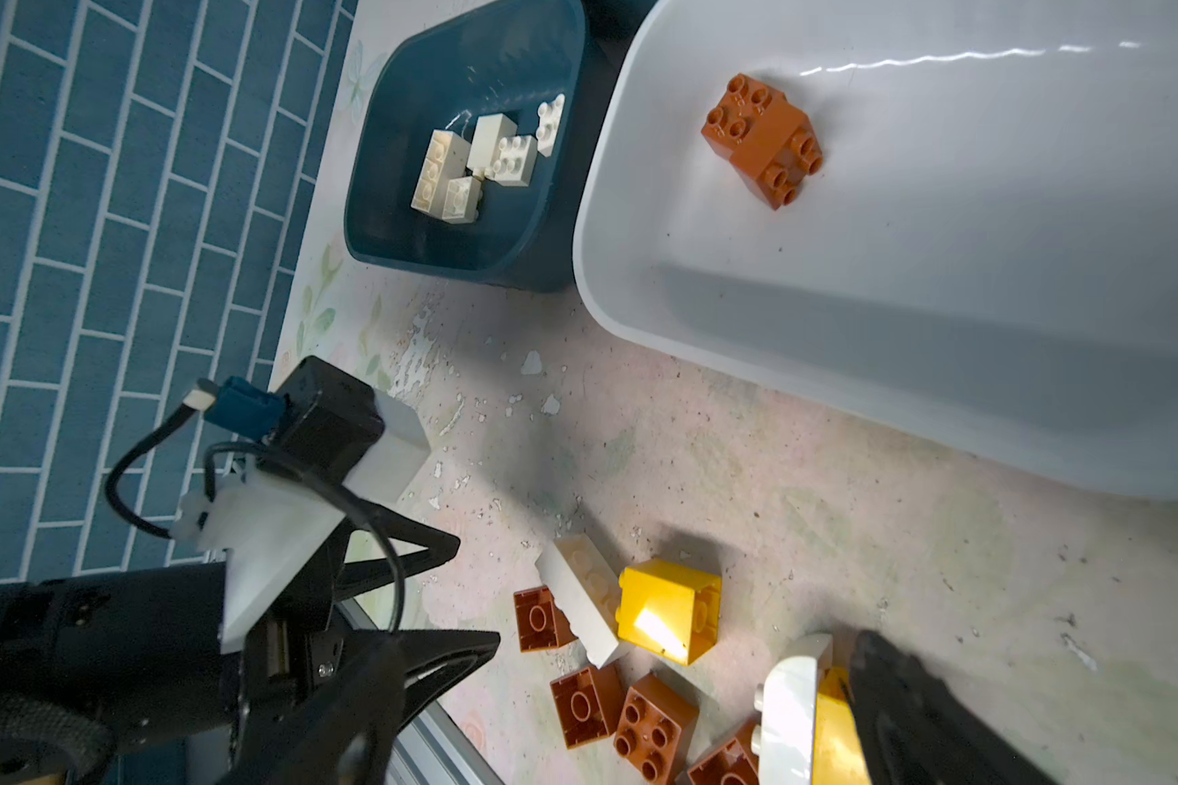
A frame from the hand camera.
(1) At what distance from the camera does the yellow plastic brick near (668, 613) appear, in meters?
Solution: 0.211
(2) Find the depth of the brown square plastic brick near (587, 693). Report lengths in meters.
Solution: 0.245
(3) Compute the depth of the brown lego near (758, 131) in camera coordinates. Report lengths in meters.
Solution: 0.210
